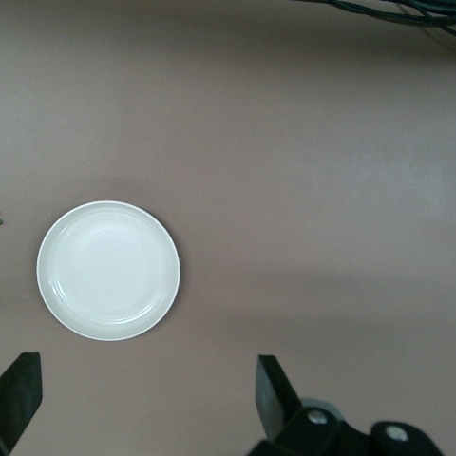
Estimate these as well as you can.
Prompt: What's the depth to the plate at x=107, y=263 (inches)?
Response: The plate at x=107, y=263 has a depth from the camera of 20.8 inches.

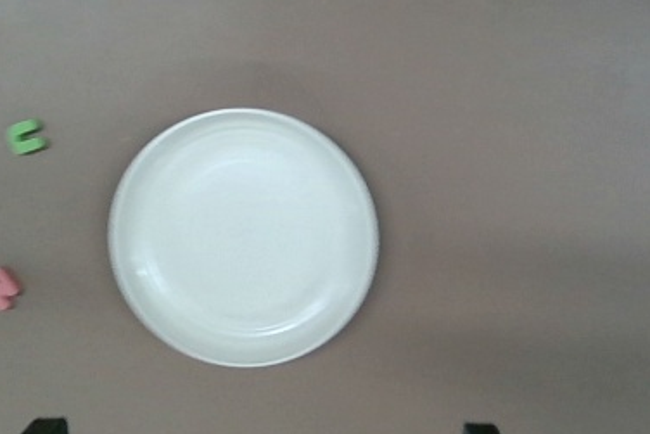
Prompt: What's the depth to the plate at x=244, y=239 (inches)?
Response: The plate at x=244, y=239 has a depth from the camera of 20.5 inches.

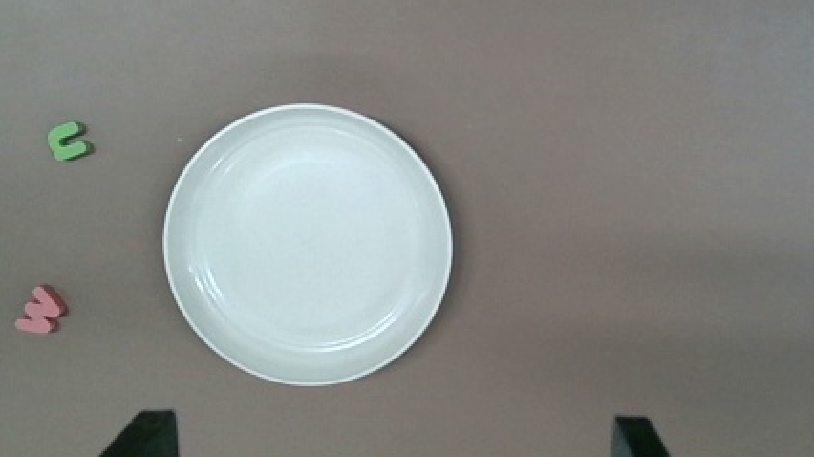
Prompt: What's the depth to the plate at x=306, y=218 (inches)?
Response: The plate at x=306, y=218 has a depth from the camera of 20.8 inches.

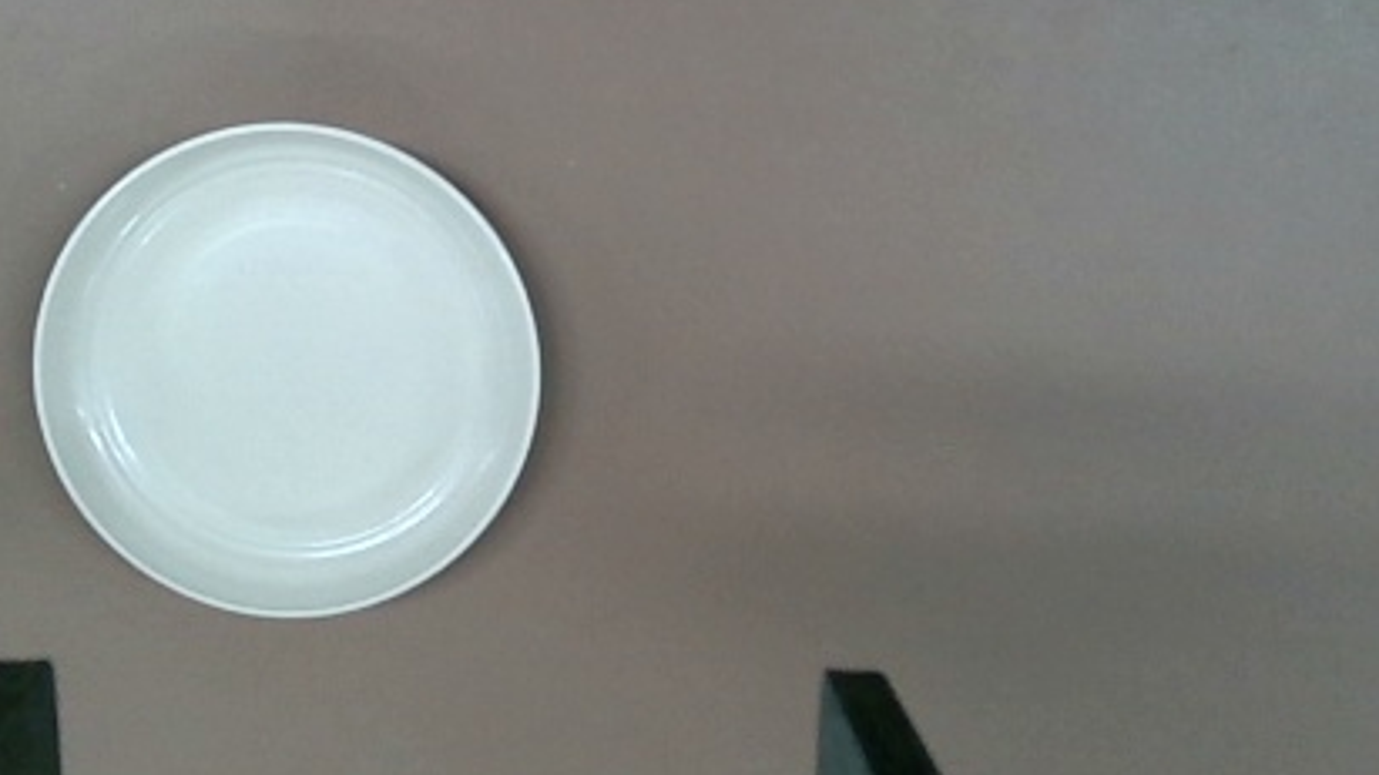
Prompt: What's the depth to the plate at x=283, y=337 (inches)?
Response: The plate at x=283, y=337 has a depth from the camera of 20.8 inches.

